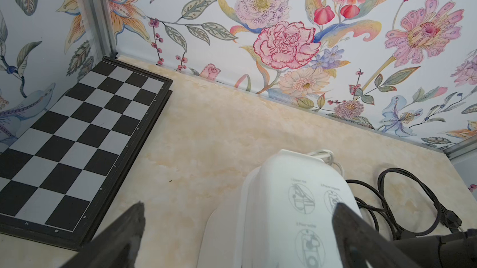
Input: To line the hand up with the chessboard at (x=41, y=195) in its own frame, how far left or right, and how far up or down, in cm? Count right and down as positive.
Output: (-26.9, 13.1)
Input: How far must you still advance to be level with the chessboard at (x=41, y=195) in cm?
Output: 11.9
